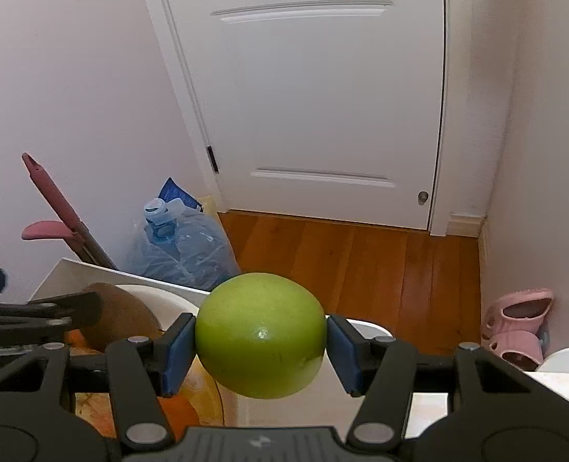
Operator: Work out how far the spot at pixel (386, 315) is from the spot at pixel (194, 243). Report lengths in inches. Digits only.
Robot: 23.7
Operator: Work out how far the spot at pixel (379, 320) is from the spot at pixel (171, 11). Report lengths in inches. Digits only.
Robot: 42.7
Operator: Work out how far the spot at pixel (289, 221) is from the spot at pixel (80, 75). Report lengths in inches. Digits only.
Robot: 34.6
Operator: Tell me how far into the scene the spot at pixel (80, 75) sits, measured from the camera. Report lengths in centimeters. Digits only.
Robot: 77.3
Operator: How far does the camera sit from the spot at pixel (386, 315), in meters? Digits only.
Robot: 1.092
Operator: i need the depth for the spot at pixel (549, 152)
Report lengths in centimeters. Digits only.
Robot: 59.8
